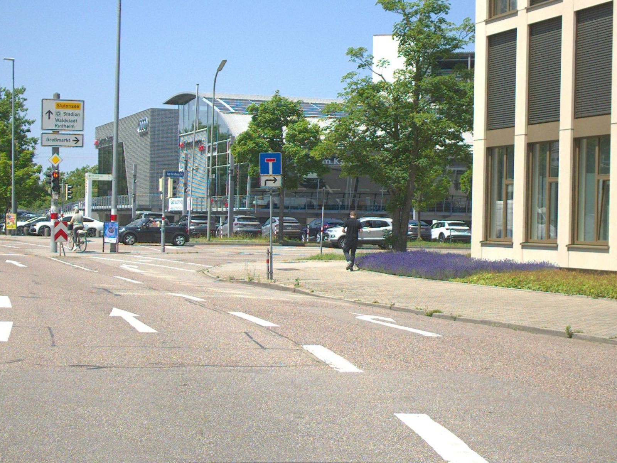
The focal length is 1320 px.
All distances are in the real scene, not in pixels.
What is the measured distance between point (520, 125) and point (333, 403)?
31436mm

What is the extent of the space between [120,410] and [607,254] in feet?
91.1

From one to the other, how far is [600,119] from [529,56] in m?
4.49

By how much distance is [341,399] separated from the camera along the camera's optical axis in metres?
10.5

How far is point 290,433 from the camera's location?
29.0 ft

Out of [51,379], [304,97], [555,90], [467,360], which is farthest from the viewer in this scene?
[304,97]

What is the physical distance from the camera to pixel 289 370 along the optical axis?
12.7 meters

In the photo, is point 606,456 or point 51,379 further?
point 51,379

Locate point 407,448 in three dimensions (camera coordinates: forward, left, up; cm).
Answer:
(826, -61, -135)

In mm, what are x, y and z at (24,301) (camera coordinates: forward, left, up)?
(21360, 4599, -1124)

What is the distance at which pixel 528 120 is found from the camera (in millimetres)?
40045

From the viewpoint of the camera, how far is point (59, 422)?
9.00 m

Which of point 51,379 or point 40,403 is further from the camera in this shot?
point 51,379

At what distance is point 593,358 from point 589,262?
72.5 ft

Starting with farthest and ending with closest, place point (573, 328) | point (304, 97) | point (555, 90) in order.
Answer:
point (304, 97) → point (555, 90) → point (573, 328)

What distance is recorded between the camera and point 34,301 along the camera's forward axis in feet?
70.4

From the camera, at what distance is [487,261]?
118 ft

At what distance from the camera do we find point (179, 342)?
50.0ft

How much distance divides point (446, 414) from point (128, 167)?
46113 mm

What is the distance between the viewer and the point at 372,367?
1317cm

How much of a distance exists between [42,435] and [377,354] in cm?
660

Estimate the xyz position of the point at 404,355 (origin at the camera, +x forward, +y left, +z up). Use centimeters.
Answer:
(1478, -107, -137)
